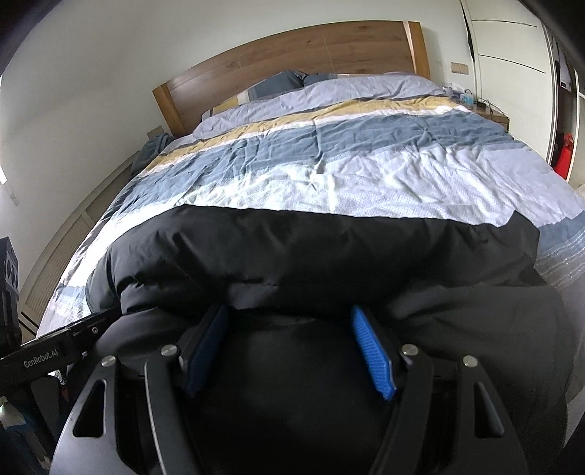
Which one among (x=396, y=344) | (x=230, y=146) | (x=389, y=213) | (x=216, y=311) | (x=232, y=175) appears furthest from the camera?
(x=230, y=146)

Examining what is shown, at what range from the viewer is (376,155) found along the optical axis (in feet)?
1.460

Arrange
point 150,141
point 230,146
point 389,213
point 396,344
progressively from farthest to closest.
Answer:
point 150,141
point 230,146
point 389,213
point 396,344

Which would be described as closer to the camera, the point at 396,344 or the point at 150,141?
the point at 396,344

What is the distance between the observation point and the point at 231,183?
527 mm

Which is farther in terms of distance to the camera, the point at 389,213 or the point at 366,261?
the point at 389,213

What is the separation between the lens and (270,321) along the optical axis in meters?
0.116

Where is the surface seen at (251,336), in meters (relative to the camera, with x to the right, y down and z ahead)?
(-0.020, 0.048, 0.111)

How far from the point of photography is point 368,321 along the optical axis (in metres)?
0.093

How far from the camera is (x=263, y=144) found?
0.673 metres

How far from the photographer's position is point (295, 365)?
9.4cm

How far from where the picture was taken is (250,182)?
499mm

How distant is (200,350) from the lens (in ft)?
0.255

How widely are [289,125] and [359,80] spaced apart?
0.513 metres

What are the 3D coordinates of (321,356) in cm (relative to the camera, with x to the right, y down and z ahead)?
(1.6, 5.3, 9.8)

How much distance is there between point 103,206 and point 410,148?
5.876 ft

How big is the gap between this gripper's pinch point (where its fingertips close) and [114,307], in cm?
14.1

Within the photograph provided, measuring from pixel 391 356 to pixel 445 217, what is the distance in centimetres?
28.3

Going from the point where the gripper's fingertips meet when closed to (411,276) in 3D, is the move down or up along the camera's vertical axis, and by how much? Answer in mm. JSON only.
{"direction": "up", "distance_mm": 20}

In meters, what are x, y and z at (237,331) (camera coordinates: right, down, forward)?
(-0.029, 0.047, 0.115)

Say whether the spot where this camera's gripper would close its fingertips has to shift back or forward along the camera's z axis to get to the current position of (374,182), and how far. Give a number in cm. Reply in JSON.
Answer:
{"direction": "forward", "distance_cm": 24.2}

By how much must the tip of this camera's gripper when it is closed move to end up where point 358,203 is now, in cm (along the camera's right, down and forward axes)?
(11.1, -10.6, 21.2)

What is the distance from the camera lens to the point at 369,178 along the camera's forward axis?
38.5 cm

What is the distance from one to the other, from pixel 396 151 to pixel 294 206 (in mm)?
287

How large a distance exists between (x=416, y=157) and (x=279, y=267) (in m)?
0.453

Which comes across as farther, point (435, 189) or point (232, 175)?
point (232, 175)

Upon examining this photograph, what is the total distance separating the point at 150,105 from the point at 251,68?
2.770ft
